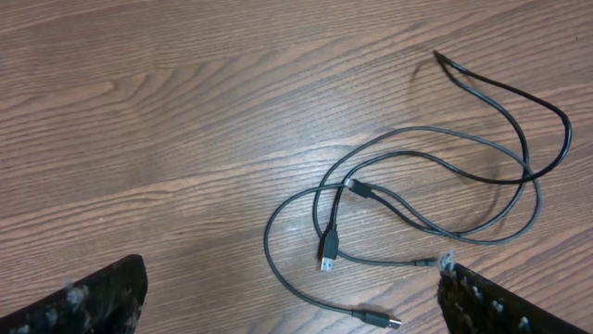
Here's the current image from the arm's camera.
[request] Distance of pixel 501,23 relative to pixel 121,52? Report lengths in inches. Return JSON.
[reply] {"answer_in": 18.2}
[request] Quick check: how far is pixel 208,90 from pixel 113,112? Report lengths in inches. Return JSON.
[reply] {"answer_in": 4.1}
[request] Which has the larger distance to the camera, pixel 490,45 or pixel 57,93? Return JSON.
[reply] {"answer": "pixel 490,45"}
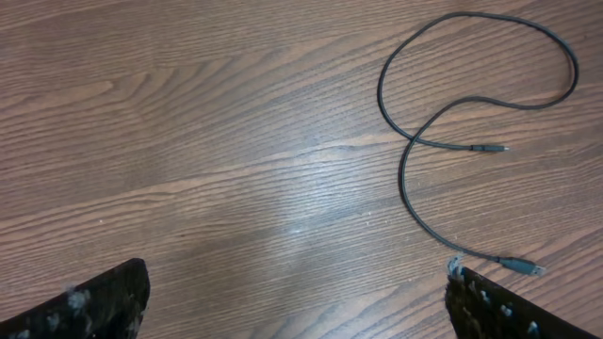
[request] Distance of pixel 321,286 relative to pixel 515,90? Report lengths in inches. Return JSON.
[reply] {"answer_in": 12.7}
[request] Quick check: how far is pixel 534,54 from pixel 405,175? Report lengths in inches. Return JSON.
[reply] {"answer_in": 9.1}
